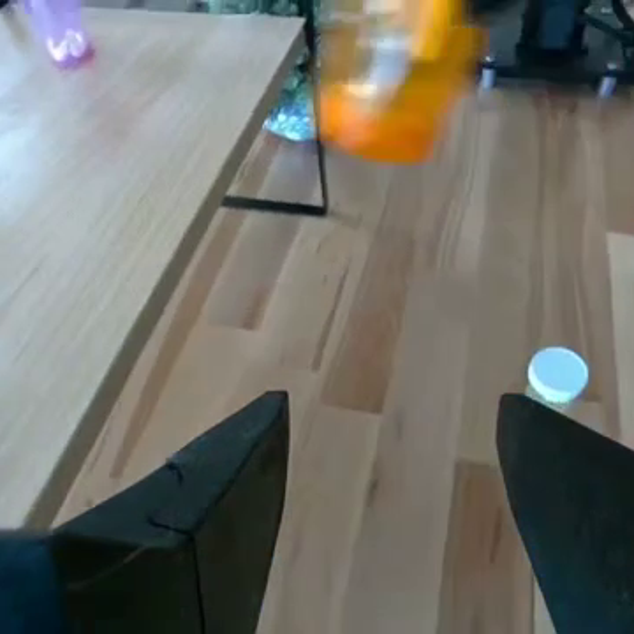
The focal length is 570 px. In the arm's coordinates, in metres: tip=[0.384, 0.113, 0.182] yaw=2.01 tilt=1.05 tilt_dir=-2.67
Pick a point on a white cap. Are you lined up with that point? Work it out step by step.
White cap: pixel (557, 368)
Spot straight below the gripper: below the picture
Gap right in the picture ≈ 0.078 m
Gap up in the picture ≈ 0.102 m
Picture right, in the arm's axes = (cos(yaw), sin(yaw)) = (cos(2.01), sin(2.01)) = (-0.425, 0.905)
Picture up, in the arm's axes = (-sin(yaw), cos(yaw)) = (-0.905, -0.425)
Move = gap right × picture right + gap up × picture up = 0.078 × (-0.425, 0.905) + 0.102 × (-0.905, -0.425) = (-0.125, 0.027) m
Target = tip + move = (0.384, 0.113) + (-0.125, 0.027) = (0.259, 0.140) m
Distance to move = √((-0.125)² + 0.027²) = 0.128 m
Lined up (within 0.02 m)? 0.128 ≥ 0.02, so no
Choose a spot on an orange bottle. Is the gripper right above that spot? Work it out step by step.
Orange bottle: pixel (402, 44)
Spot straight below the gripper: below the picture
Gap right in the picture ≈ 0.004 m
Gap up in the picture ≈ 0.071 m
Picture right, in the arm's axes = (cos(yaw), sin(yaw)) = (cos(2.01), sin(2.01)) = (-0.425, 0.905)
Picture up, in the arm's axes = (-sin(yaw), cos(yaw)) = (-0.905, -0.425)
Move = gap right × picture right + gap up × picture up = 0.004 × (-0.425, 0.905) + 0.071 × (-0.905, -0.425) = (-0.066, -0.027) m
Target = tip + move = (0.384, 0.113) + (-0.066, -0.027) = (0.318, 0.086) m
Distance to move = √((-0.066)² + (-0.027)²) = 0.071 m
Lined up (within 0.02 m)? 0.071 ≥ 0.02, so no
